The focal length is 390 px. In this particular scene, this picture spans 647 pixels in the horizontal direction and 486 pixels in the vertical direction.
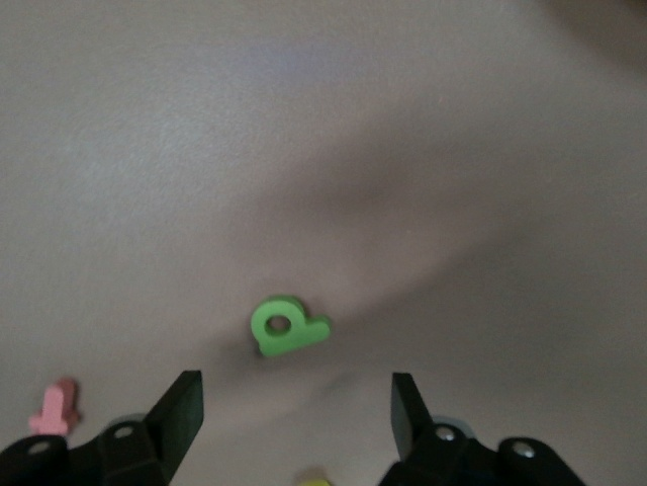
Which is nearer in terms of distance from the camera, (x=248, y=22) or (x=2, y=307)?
(x=248, y=22)

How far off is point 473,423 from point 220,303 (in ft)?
0.452

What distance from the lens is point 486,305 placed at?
0.181m

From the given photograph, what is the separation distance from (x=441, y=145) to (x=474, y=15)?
2.03 inches

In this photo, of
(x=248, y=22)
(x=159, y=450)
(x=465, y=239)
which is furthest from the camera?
(x=465, y=239)

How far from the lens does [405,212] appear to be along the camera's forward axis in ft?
0.561

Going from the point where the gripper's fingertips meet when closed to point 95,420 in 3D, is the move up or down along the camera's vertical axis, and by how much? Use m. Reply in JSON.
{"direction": "down", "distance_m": 0.026}

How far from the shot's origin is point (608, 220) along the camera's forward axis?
0.173m

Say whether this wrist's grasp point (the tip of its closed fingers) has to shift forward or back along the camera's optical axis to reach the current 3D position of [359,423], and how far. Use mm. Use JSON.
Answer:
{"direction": "forward", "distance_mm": 29}

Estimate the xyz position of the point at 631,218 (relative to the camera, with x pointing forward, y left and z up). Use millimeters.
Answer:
(173, -137, 12)

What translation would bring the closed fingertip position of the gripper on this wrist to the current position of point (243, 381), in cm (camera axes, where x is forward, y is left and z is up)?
(2.3, 2.9, -0.5)

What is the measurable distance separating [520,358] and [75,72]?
0.764 ft

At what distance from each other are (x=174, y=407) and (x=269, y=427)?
3.15 inches

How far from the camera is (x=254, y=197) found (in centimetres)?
16.8

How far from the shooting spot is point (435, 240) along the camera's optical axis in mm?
174

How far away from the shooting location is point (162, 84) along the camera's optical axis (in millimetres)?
158

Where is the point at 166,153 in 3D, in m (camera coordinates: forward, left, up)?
(0.164, 0.067, 0.038)

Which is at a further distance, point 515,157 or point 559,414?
point 559,414

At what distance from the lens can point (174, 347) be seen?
0.182 m

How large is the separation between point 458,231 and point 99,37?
168mm

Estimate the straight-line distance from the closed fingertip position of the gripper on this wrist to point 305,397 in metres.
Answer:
0.029

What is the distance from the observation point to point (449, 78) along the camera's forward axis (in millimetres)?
160

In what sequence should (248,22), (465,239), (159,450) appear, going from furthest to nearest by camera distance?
(465,239) > (248,22) > (159,450)

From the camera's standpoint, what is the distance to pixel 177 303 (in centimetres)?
17.8

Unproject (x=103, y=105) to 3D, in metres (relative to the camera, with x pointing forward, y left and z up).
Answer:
(0.159, 0.091, 0.057)

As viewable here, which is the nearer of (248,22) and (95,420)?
(248,22)

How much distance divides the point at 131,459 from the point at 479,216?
0.154 metres
